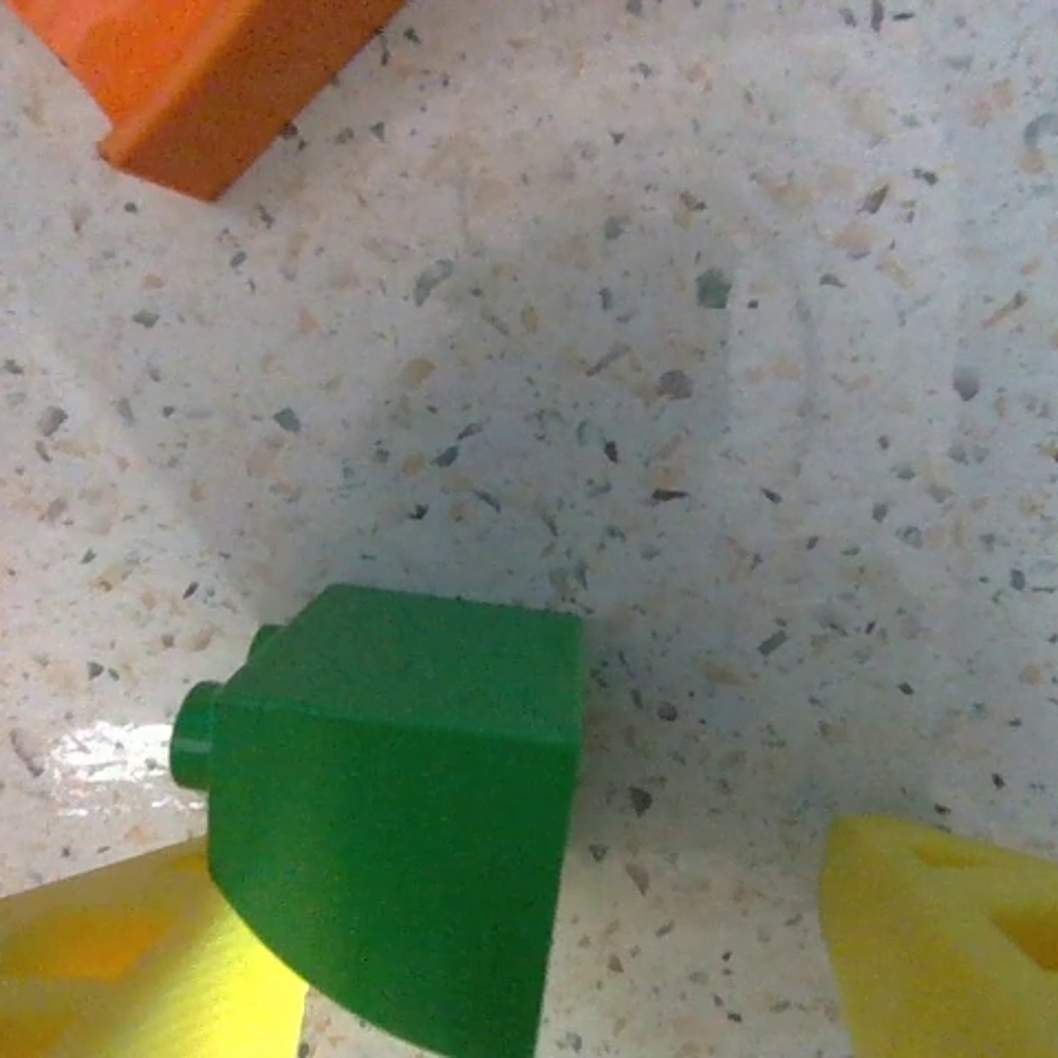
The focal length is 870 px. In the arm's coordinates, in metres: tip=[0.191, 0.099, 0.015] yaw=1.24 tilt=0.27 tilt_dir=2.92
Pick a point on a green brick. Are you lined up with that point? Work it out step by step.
Green brick: at (400, 838)
Where the gripper would land: (569, 858)
Offset right in the picture: about -0.014 m
Offset up in the picture: about 0.013 m
Picture right, in the arm's axes = (cos(yaw), sin(yaw)) = (cos(1.24), sin(1.24)) = (0.325, 0.946)
Picture up, in the arm's axes = (-sin(yaw), cos(yaw)) = (-0.946, 0.325)
Move = offset right * picture right + offset up * picture up = -0.014 * (0.325, 0.946) + 0.013 * (-0.946, 0.325) = (-0.017, -0.009) m
Goal = tip + move = (0.191, 0.099) + (-0.017, -0.009) = (0.174, 0.090) m
Distance to move = sqrt((-0.017)^2 + (-0.009)^2) = 0.019 m
Lined up (within 0.02 m)? 0.019 < 0.02, so yes
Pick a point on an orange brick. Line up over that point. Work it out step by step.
Orange brick: at (212, 67)
Where the gripper would land: (569, 858)
Offset right in the picture: about -0.028 m
Offset up in the picture: about 0.075 m
Picture right, in the arm's axes = (cos(yaw), sin(yaw)) = (cos(1.24), sin(1.24)) = (0.325, 0.946)
Picture up, in the arm's axes = (-sin(yaw), cos(yaw)) = (-0.946, 0.325)
Move = offset right * picture right + offset up * picture up = -0.028 * (0.325, 0.946) + 0.075 * (-0.946, 0.325) = (-0.080, -0.002) m
Goal = tip + move = (0.191, 0.099) + (-0.080, -0.002) = (0.111, 0.097) m
Distance to move = sqrt((-0.080)^2 + (-0.002)^2) = 0.080 m
Lined up before the move (within 0.02 m)? 0.080 >= 0.02, so no
